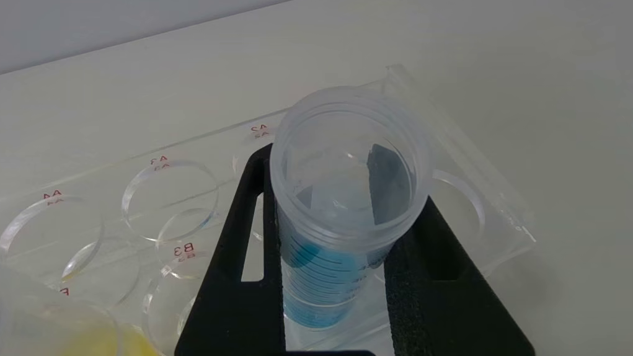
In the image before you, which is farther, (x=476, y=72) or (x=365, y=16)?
(x=365, y=16)

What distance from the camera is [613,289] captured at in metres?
0.19

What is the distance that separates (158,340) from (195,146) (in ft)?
0.36

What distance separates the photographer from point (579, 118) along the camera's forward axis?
0.840 feet

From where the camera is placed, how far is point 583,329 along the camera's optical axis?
18.1cm

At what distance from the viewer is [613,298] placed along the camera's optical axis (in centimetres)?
19.0

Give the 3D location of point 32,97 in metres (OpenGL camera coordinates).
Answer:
(-0.187, 0.053, -0.251)

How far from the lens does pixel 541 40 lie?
0.987 feet

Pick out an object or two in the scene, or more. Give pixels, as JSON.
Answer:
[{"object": "clear tube rack", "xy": [485, 199]}]

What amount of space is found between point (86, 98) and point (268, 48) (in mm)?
128

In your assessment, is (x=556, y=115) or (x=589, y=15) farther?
(x=589, y=15)

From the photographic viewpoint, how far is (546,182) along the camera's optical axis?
0.743 ft

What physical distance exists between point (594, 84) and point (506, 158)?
10.1 centimetres

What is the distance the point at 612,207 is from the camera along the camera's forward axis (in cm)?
21.8

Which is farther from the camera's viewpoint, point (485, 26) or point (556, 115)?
point (485, 26)

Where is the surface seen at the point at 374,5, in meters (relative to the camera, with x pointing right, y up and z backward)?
(0.046, 0.138, -0.321)

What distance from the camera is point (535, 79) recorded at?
27.6 centimetres

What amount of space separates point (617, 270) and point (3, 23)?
1.256 ft
